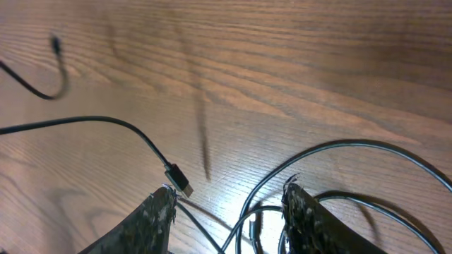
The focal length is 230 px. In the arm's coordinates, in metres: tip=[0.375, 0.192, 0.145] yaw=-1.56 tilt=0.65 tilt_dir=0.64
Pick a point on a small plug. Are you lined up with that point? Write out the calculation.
Small plug: at (174, 175)
Spot straight below the gripper: (286, 172)
Gap right in the image ≈ -0.121 m
Gap up in the image ≈ -0.008 m
Image right, in the arm's axes = (cos(yaw), sin(yaw)) = (cos(-1.56), sin(-1.56)) = (0.011, -1.000)
Image up, in the arm's axes = (-sin(yaw), cos(yaw)) = (1.000, 0.011)
Move = gap right × image right + gap up × image up = -0.121 × (0.011, -1.000) + (-0.008) × (1.000, 0.011) = (-0.009, 0.121) m
New position = tip + move = (0.375, 0.192) + (-0.009, 0.121) = (0.366, 0.313) m
Length of the move = √((-0.009)² + 0.121²) = 0.121 m
Lined up (within 0.02 m)? 0.121 ≥ 0.02, so no
